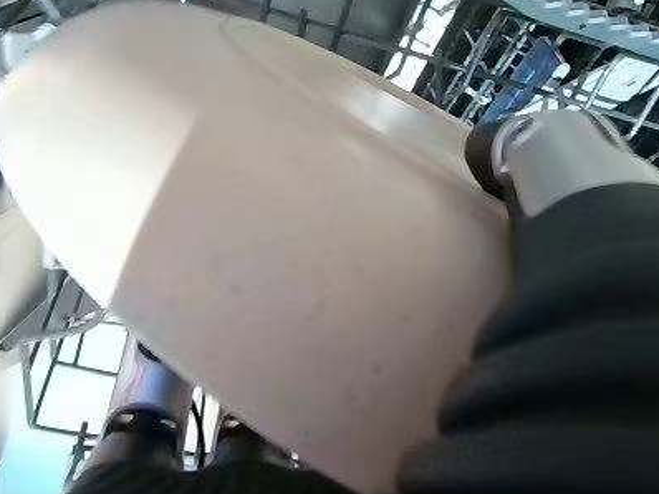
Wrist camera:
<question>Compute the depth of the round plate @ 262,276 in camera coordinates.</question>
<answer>~8.2 centimetres</answer>
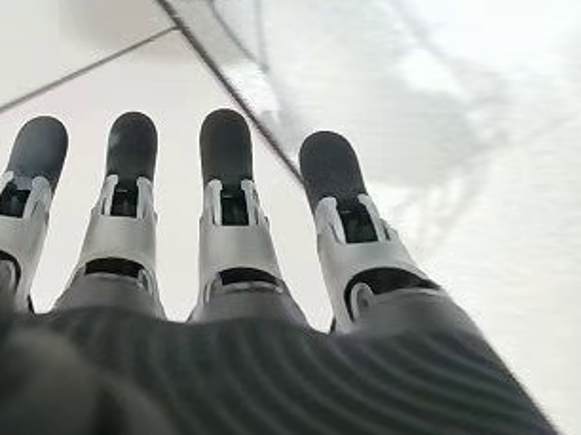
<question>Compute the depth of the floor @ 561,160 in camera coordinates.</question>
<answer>~62.9 centimetres</answer>
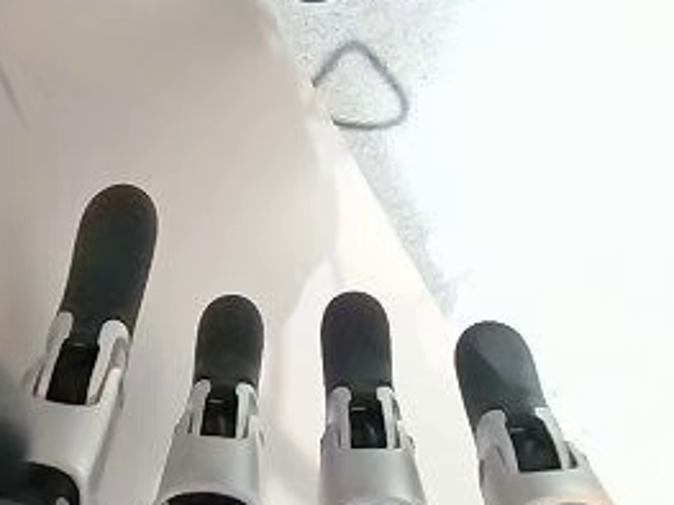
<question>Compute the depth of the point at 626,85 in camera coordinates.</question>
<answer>~54.1 centimetres</answer>
